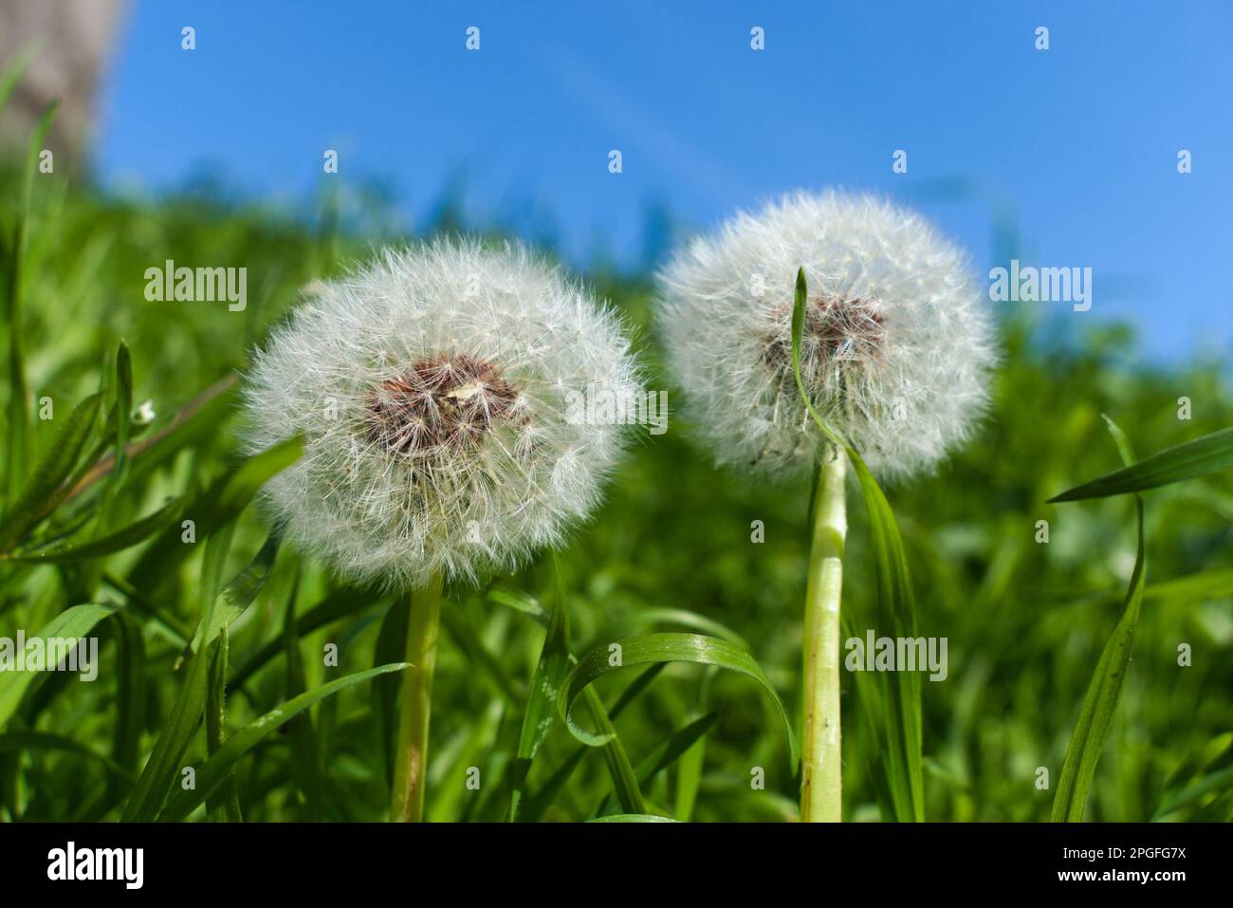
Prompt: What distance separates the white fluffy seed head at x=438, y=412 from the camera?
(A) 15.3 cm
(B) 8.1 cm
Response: (A) 15.3 cm

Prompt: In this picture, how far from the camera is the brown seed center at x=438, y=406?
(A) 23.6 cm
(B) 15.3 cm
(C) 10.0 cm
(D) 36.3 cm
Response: (B) 15.3 cm

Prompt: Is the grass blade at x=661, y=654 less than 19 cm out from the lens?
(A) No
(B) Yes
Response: (B) Yes

